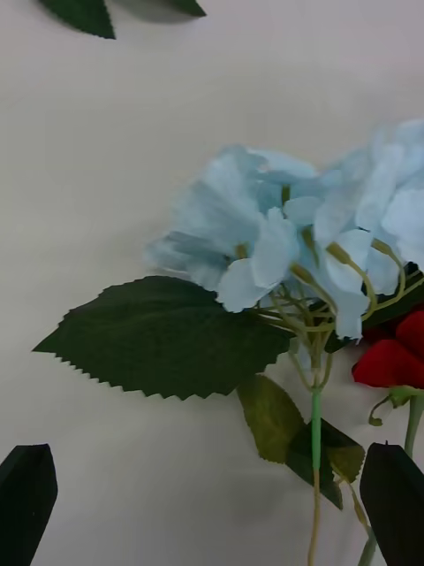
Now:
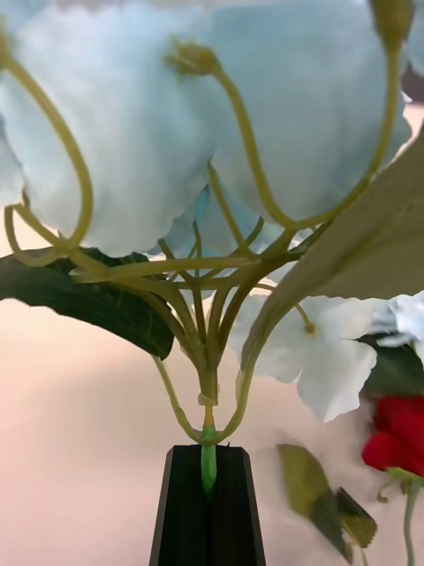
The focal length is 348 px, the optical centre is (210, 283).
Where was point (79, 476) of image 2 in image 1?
out of view
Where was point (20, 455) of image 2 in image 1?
out of view
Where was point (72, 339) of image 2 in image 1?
out of view
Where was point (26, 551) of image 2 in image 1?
out of view
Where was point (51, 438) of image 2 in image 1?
out of view
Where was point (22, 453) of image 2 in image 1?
out of view
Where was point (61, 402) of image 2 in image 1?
out of view
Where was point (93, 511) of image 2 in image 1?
out of view
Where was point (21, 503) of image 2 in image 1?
out of view
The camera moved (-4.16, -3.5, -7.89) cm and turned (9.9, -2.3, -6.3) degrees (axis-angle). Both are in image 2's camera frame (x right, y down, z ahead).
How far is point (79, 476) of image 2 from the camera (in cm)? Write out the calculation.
In image 1: out of view, so can't triangulate
Depth: about 23.9 cm
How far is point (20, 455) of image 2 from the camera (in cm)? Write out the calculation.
In image 1: out of view, so can't triangulate
Depth: about 23.2 cm
